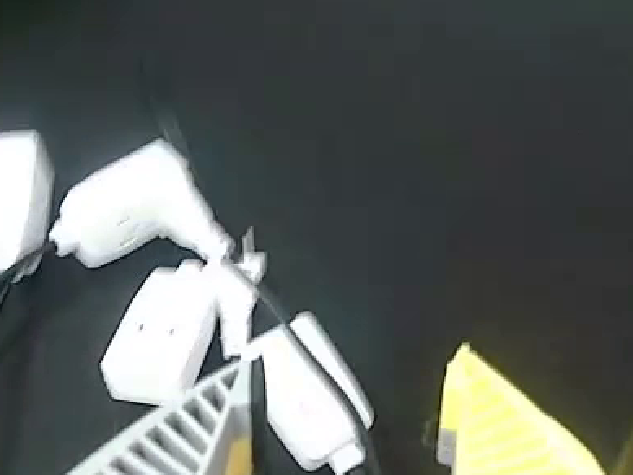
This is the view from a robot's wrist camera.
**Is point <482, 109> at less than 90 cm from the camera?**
Yep.

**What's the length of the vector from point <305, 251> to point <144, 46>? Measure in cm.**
14.6 cm.

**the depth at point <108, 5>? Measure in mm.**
394 mm.

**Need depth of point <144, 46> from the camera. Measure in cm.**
38.0 cm.

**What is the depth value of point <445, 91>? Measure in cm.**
38.4 cm.

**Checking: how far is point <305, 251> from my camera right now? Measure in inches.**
12.6 in.

